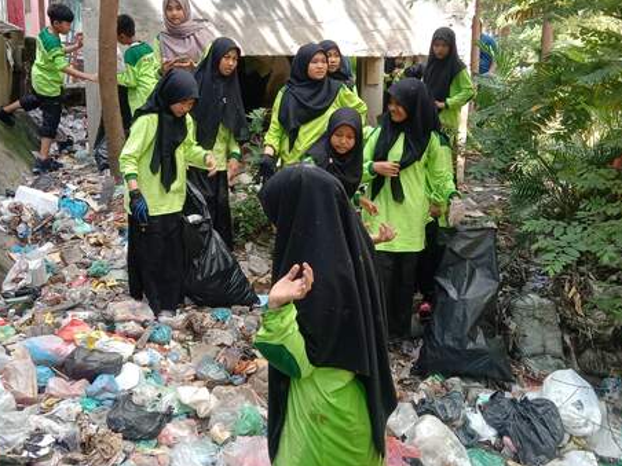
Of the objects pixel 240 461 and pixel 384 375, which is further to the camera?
pixel 240 461

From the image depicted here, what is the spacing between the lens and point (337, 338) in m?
2.22

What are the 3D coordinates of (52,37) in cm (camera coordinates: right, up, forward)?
(-243, 184, 687)

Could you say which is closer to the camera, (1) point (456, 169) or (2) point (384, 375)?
(2) point (384, 375)

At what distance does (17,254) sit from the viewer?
5.24 meters

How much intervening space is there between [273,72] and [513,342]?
5321 millimetres

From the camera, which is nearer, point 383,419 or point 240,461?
point 383,419

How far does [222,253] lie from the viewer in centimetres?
464

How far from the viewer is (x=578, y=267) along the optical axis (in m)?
4.52

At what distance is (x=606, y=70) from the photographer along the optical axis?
11.9 feet

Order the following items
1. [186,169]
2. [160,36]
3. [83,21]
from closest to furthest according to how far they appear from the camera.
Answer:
[186,169]
[160,36]
[83,21]

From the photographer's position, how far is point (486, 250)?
14.0 ft

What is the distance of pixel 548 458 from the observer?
3628 mm

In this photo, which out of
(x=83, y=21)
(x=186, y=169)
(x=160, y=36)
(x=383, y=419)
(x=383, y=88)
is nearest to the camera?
(x=383, y=419)

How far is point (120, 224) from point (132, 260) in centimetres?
137

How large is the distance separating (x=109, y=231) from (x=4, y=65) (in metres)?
3.40

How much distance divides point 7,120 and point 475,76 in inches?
185

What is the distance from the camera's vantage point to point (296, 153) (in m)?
4.92

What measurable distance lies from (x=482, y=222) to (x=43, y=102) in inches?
168

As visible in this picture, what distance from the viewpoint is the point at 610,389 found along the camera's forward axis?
4145 mm

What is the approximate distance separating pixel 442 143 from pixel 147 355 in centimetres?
203

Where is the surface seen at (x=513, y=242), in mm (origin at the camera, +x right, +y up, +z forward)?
(1388, -65, 5111)

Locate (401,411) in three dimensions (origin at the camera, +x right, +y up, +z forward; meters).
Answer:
(0.44, -0.88, 3.68)
